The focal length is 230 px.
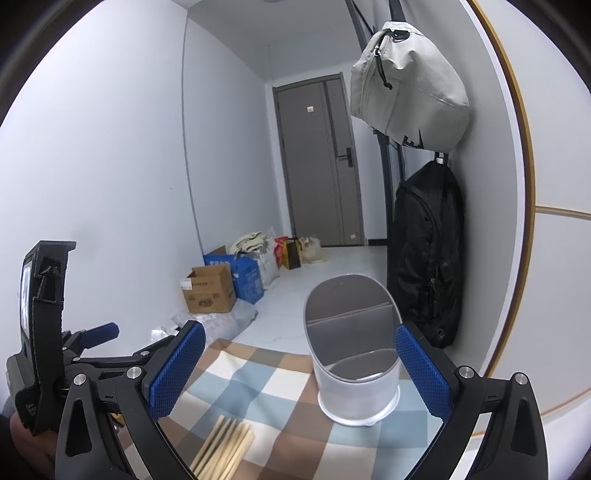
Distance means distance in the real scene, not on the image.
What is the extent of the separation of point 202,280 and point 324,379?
3.454ft

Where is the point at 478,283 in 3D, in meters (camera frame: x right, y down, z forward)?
(0.328, 0.051, 0.328)

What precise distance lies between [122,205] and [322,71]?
97.17 inches

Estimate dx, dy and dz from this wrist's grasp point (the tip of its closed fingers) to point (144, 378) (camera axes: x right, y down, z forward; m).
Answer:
(-0.057, 0.007, -0.071)

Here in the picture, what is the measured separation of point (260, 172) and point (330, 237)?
3.534ft

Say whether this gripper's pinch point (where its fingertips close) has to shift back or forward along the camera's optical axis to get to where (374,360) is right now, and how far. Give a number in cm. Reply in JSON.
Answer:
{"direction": "forward", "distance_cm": 10.1}

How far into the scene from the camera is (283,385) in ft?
1.084

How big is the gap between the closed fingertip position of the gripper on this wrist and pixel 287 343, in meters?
1.030

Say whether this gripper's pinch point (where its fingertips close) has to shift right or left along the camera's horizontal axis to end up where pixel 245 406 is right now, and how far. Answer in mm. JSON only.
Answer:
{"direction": "left", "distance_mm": 87}

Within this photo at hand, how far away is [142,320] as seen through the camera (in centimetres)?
91.2

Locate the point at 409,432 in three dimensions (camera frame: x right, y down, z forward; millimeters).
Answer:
(137, 223, 200)

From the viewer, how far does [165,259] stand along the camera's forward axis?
1104mm

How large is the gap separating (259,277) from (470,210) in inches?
54.11

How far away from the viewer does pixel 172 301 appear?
3.687 ft

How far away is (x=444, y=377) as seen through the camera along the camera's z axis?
61 millimetres

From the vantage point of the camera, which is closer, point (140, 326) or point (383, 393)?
point (383, 393)

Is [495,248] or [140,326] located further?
[140,326]

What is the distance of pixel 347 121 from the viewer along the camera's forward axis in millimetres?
2119

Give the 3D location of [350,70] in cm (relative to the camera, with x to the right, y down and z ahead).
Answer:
(54.7, -207.8, 187.7)

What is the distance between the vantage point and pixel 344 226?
8.306 ft

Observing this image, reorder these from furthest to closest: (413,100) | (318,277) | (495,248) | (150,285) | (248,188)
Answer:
(248,188) → (318,277) → (150,285) → (413,100) → (495,248)

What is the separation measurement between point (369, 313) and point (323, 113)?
253.9 centimetres

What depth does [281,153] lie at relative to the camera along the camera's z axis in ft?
7.997

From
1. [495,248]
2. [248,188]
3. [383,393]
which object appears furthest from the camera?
[248,188]

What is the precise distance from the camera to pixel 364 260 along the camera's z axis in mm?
2048

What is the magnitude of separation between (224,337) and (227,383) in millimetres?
800

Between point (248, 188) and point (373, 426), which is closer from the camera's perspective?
point (373, 426)
